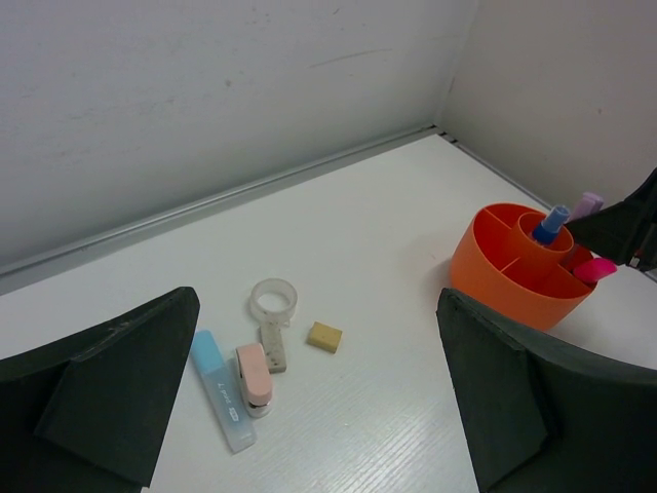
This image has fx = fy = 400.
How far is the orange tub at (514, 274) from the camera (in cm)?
40.6
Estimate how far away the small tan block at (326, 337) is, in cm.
41.3
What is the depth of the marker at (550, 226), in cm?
39.1
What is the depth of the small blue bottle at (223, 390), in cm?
37.4
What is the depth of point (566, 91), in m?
0.674
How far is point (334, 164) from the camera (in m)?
0.682
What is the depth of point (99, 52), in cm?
39.1
